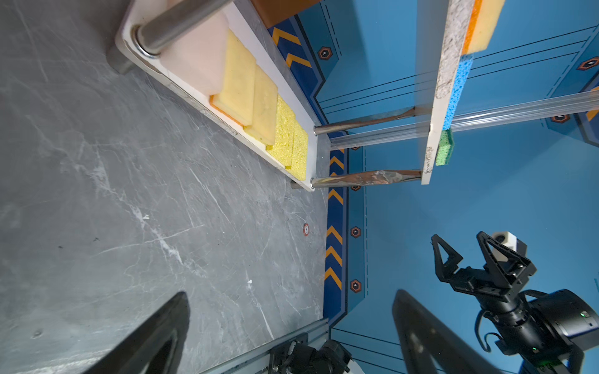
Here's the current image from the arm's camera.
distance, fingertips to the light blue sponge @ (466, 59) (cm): 25.3
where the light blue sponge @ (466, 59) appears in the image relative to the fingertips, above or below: above
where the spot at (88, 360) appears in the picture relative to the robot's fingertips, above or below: below
